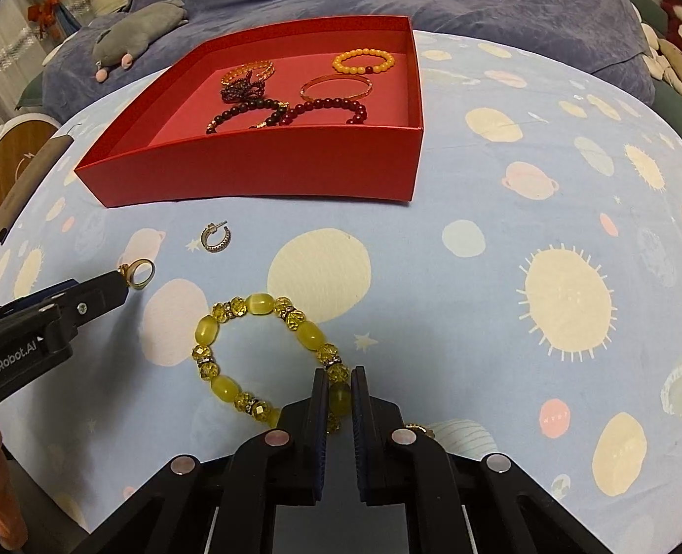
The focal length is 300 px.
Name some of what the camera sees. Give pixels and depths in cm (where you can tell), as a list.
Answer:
- red box [260,168]: 15.4 cm
- small hoop earring [215,237]
- yellow bead bracelet [260,346]

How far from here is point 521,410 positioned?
11.0 cm

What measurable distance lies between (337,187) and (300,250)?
3.9 centimetres

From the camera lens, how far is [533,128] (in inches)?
7.71

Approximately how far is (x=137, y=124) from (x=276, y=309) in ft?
0.765

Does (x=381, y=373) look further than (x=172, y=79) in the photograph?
No

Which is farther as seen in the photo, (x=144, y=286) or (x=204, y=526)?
(x=144, y=286)

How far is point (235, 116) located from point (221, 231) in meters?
0.131

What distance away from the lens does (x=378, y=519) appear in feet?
0.312

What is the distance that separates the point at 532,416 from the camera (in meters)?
0.107

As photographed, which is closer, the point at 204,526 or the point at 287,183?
the point at 204,526

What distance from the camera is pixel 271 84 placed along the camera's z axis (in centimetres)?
25.4

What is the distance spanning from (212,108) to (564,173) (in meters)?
0.307

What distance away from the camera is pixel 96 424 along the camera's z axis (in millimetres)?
120

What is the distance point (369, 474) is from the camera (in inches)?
2.49

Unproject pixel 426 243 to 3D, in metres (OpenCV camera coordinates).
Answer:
(0.044, -0.018, 0.155)

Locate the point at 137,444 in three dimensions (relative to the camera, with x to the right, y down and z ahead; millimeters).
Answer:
(-106, 83, 114)

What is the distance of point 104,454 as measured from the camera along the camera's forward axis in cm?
11.1
